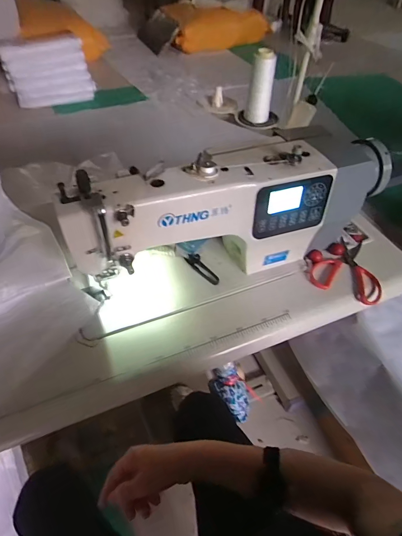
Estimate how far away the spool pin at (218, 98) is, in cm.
100.8
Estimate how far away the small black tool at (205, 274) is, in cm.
71.2
